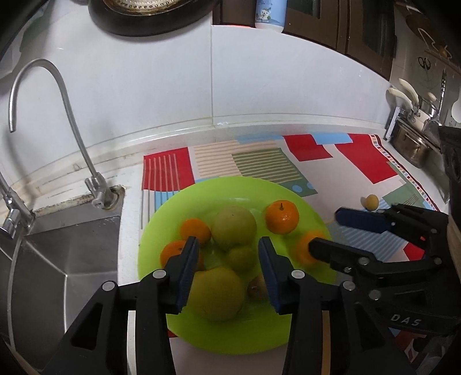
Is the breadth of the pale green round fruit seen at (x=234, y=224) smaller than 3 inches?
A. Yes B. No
A. Yes
